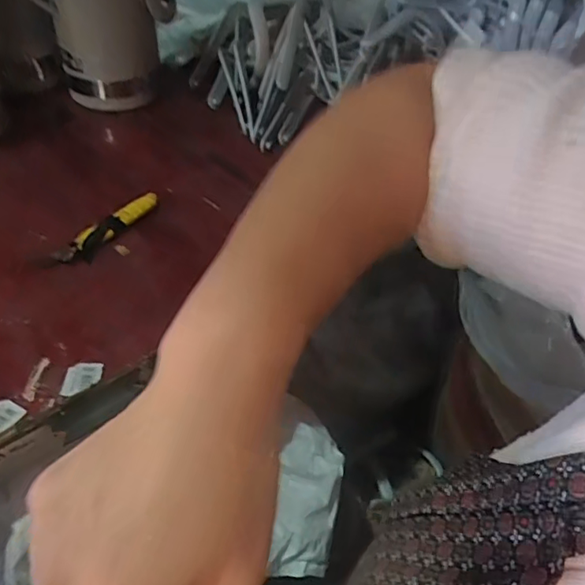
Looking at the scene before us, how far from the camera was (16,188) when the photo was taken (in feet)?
2.171

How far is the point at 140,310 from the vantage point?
1.728 feet

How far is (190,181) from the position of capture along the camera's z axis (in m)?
0.672

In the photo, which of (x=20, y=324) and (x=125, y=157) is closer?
(x=20, y=324)

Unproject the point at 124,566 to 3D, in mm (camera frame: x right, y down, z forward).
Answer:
(-49, 81, 163)

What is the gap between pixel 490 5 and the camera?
773 millimetres

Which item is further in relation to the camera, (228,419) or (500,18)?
(500,18)

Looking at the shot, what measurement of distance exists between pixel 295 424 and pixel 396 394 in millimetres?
378

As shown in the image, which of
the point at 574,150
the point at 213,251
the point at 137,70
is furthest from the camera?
the point at 137,70

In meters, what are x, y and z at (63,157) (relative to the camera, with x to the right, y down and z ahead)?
(-0.289, -0.170, 0.699)

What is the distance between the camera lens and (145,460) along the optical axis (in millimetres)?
185

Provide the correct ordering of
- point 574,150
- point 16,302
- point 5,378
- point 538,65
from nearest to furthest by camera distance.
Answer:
point 574,150, point 538,65, point 5,378, point 16,302

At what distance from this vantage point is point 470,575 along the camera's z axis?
22.1 centimetres

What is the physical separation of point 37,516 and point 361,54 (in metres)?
0.658

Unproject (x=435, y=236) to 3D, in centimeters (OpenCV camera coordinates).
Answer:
(7.5, -3.0, 29.4)

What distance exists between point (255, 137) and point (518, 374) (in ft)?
1.447

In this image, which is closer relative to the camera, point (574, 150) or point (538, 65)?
point (574, 150)

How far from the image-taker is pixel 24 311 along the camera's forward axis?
0.503 metres

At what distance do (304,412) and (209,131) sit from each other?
0.402 metres

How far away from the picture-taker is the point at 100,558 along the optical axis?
0.165m

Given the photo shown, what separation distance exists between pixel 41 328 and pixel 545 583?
1.437ft

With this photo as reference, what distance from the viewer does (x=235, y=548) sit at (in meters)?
0.179

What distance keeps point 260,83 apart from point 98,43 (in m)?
0.229
